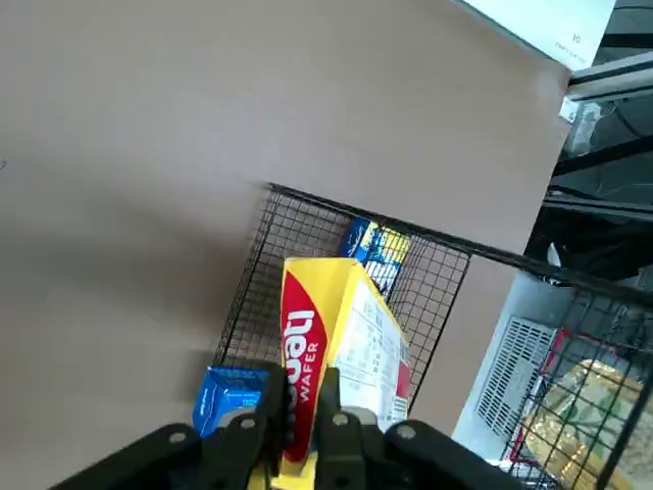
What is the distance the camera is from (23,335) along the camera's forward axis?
42.3 centimetres

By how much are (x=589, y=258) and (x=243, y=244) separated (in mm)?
1387

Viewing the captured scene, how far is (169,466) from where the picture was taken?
0.10 meters

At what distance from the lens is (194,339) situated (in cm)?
48.5

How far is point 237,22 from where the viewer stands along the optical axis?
0.43m

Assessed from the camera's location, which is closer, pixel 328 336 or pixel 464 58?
pixel 328 336

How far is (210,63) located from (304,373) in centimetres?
39.5

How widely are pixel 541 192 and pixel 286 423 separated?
0.61 m

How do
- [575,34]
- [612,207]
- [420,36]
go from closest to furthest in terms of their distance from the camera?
1. [420,36]
2. [575,34]
3. [612,207]

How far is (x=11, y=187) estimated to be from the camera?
1.293ft

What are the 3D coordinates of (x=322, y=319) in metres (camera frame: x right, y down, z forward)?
(-0.002, 0.029, 0.161)

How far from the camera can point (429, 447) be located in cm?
9.6

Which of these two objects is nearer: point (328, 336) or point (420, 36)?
point (328, 336)

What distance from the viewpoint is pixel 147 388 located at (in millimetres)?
477

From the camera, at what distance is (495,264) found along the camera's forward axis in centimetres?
61.7

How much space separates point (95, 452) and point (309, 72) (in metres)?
0.52

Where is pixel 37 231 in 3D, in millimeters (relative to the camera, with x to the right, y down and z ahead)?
(-303, -16, 409)
